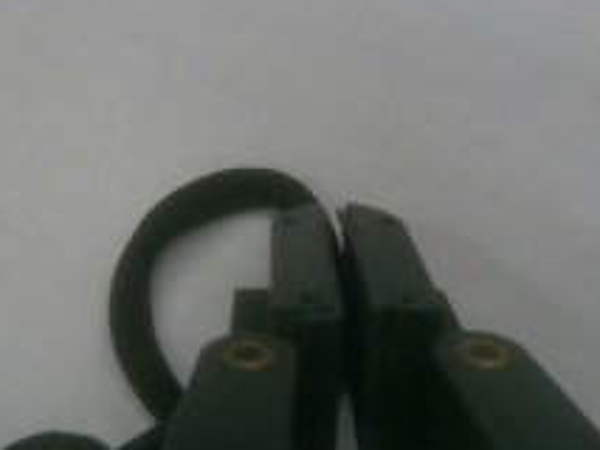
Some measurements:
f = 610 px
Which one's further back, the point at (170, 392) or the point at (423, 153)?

The point at (423, 153)

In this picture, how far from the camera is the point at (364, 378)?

~7.7 centimetres

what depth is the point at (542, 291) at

~11.6 centimetres

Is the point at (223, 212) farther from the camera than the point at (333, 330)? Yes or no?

Yes

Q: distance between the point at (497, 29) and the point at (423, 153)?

~3.6 centimetres

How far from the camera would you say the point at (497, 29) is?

~13.7 centimetres

